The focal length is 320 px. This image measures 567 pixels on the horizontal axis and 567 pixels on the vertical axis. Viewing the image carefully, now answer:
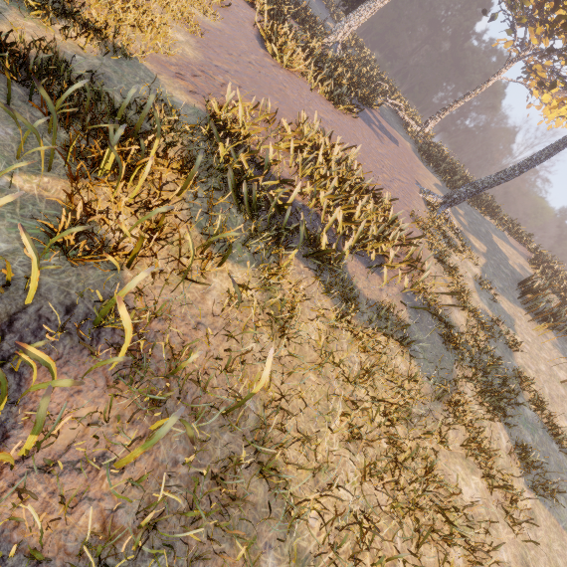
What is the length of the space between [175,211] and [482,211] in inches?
1044

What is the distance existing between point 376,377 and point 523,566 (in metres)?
3.76

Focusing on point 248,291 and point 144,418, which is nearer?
point 144,418

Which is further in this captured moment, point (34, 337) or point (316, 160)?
point (316, 160)

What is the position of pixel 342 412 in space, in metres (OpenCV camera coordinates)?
(0.90, 1.94, 4.93)

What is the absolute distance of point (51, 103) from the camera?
3.38 metres

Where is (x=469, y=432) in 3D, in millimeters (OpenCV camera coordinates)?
(3863, 3084, 6851)

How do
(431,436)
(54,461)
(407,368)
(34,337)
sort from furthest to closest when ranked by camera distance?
(407,368)
(431,436)
(34,337)
(54,461)

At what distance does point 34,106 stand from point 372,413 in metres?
6.81

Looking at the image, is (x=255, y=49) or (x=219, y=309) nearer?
(x=219, y=309)

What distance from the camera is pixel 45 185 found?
3792 mm

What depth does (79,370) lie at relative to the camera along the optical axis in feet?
9.98

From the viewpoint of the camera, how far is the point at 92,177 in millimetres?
4298

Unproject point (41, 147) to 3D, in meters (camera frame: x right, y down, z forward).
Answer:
(-2.49, -1.40, 3.17)

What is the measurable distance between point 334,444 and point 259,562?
1735mm

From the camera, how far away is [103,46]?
644 cm

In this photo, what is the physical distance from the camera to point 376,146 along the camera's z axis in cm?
1724

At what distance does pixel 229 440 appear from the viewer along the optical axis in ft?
11.9

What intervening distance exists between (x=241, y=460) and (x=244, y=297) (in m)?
2.11

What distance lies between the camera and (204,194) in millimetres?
5695

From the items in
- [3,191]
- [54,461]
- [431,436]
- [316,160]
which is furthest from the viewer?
[316,160]

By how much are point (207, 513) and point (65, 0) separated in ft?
32.0

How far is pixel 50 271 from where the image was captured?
3.33 m
